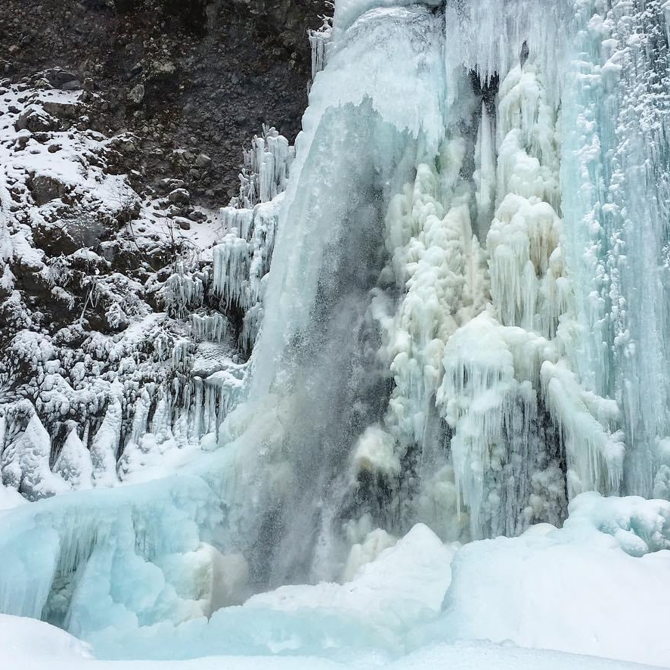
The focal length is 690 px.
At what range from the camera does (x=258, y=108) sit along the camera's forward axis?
850 cm

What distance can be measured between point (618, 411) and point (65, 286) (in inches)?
216

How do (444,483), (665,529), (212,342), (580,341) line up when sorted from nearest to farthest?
(665,529) → (580,341) → (444,483) → (212,342)

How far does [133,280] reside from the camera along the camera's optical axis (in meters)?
7.34

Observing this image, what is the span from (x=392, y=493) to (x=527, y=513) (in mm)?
1212

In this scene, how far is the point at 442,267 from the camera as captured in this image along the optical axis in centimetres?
544

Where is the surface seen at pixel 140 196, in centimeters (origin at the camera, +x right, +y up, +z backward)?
(-222, 158, -786)

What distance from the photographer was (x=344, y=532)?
570 cm

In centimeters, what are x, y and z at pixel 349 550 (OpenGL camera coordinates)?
(12, -174, -562)

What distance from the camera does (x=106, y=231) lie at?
7443 millimetres

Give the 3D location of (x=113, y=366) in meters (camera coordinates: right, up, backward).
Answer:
(-2.20, -0.31, -6.92)

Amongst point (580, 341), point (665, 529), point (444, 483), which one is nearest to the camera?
point (665, 529)

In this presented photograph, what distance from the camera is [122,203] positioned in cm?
764

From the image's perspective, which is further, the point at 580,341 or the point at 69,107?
the point at 69,107

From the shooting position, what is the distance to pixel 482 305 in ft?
17.6

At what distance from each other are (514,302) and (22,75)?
6.49 meters

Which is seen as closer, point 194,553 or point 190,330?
point 194,553

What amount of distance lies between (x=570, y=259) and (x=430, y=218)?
1306 mm

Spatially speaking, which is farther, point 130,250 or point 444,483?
point 130,250

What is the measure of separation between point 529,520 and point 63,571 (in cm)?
326

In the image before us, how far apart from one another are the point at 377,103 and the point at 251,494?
349cm

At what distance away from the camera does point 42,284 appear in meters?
7.08

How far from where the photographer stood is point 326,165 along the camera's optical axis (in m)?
5.95
